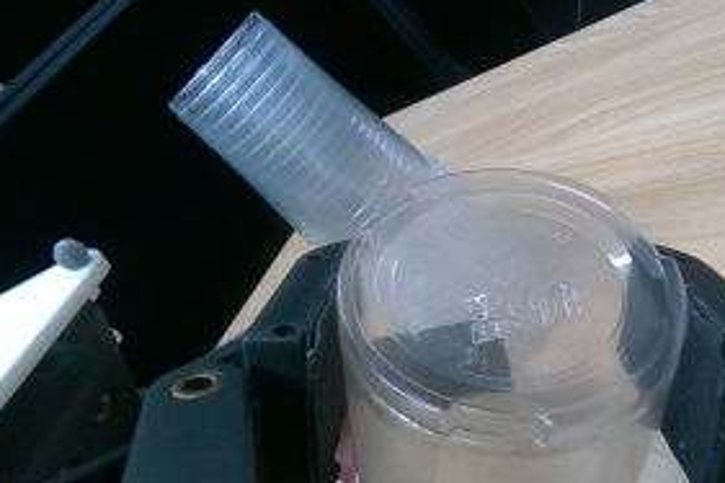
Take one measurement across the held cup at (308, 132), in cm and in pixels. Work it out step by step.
True span ≈ 5.1 cm
Edges: (256, 189), (346, 92)
Apparent span = √((346 − 256)² + (189 − 92)²) = 132 px
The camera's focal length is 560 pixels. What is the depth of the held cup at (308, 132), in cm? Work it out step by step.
Depth = focal length × true span ÷ apparent span = 560 × 5.1 ÷ 132 = 21.6 cm
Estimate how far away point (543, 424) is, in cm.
7.6
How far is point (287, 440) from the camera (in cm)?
7.8
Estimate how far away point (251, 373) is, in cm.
7.6
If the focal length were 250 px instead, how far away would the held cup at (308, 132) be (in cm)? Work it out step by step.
Depth = focal length × true span ÷ apparent span = 250 × 5.1 ÷ 132 = 9.7 cm
